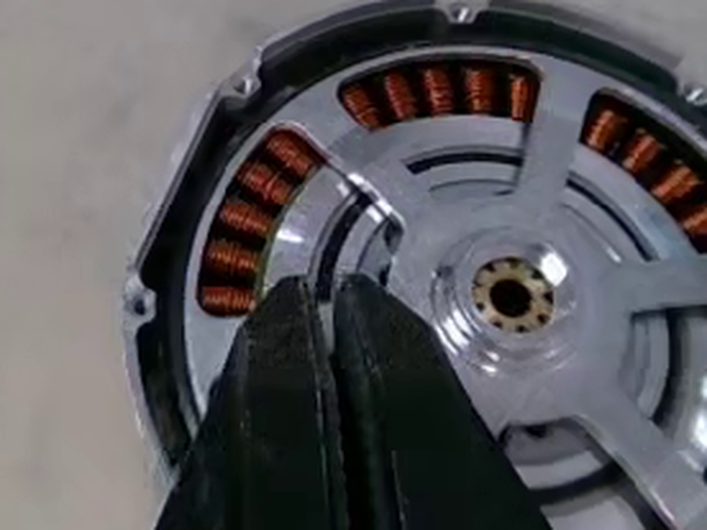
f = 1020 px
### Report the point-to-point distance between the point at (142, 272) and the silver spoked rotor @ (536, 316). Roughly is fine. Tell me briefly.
Roughly 5 cm.

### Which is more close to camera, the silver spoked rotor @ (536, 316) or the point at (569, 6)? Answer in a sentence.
Pretty sure it's the silver spoked rotor @ (536, 316).

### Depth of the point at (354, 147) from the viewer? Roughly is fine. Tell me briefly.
Close to 12 cm.

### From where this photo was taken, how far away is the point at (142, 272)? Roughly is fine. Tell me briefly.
Looks like 12 cm.

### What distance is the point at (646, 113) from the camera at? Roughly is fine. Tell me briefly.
13 cm or so.

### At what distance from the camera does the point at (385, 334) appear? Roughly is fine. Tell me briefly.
9 cm, roughly.

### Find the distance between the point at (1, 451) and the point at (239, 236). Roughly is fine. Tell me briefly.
Just about 4 cm.

